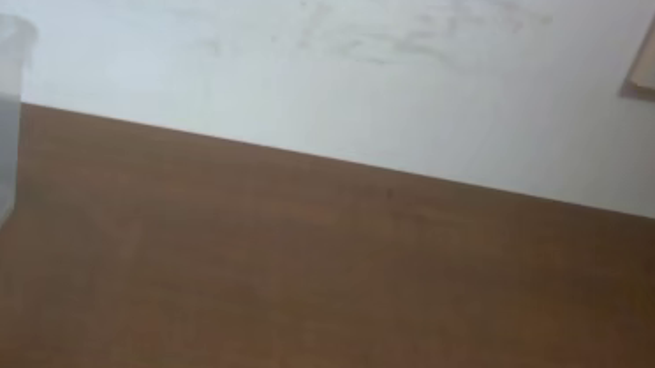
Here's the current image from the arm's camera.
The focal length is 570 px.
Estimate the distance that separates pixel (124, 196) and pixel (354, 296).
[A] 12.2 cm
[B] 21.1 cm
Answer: B
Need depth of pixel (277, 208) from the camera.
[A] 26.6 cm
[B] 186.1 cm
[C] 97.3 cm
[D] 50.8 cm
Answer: D
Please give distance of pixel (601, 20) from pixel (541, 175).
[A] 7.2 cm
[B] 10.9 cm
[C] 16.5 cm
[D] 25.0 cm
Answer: C
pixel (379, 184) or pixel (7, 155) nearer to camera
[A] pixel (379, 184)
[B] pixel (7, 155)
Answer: B
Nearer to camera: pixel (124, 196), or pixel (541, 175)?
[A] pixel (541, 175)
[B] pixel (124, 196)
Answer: B
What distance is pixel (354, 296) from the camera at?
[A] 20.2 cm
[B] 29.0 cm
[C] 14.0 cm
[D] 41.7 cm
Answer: D
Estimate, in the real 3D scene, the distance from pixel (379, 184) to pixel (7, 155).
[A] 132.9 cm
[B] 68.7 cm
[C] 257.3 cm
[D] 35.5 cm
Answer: D
